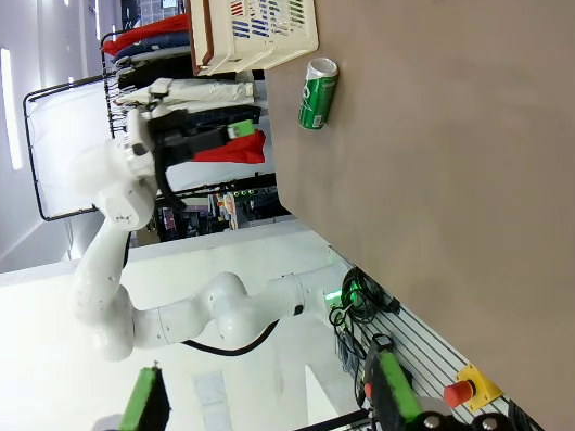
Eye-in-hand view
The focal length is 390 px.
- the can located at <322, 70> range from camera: 64.4 centimeters.
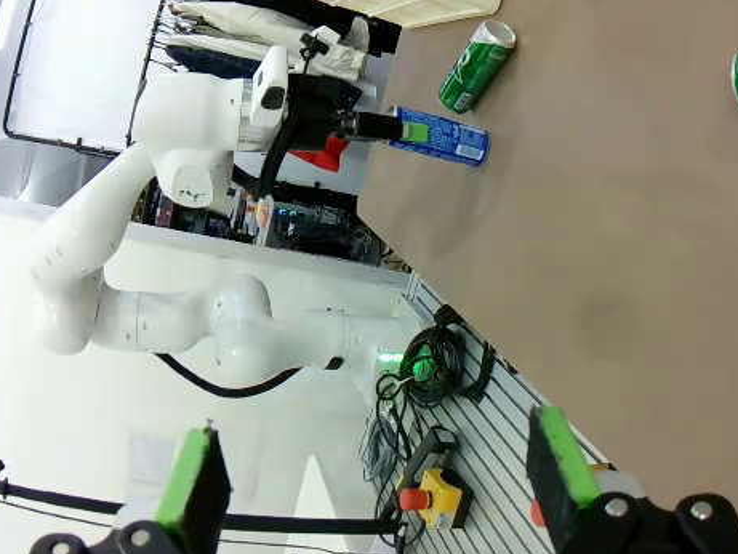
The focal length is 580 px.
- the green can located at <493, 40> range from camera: 68.7 centimeters.
